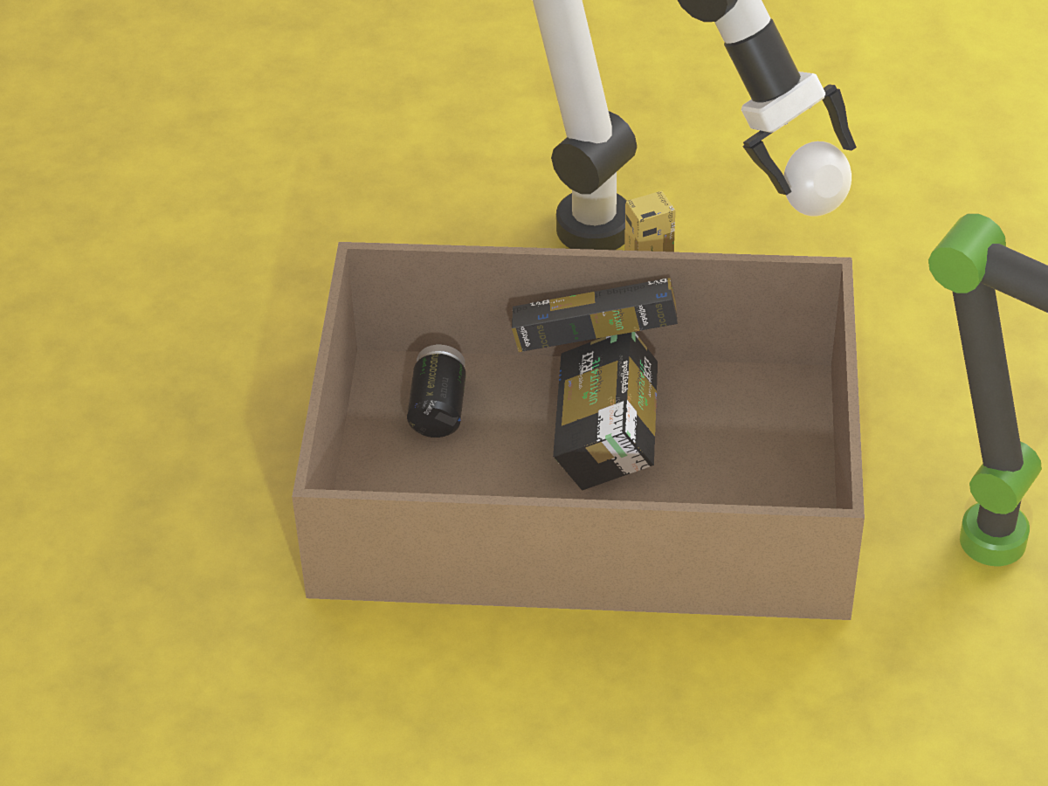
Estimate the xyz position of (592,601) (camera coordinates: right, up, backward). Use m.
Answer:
(0.075, -0.228, -2.509)

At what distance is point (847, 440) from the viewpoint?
248.8cm

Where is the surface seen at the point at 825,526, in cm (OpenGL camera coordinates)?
(31.5, -13.9, -239.4)

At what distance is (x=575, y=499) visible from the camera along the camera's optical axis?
2406mm

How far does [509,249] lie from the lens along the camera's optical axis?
8.789 ft

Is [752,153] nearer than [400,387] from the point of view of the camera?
Yes

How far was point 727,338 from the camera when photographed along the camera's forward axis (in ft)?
9.019

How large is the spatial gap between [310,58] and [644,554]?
109.0 cm

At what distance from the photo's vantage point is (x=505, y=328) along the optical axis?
276.2 cm

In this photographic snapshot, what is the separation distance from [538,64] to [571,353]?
64.2 cm

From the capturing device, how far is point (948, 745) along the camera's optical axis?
238.6 cm

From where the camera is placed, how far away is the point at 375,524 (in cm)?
244.0

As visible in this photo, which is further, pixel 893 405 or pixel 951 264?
pixel 893 405

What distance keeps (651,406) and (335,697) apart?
50.8 cm

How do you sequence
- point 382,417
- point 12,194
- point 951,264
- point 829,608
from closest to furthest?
1. point 951,264
2. point 829,608
3. point 382,417
4. point 12,194

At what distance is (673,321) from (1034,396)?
17.72 inches

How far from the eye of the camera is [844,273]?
2639 mm
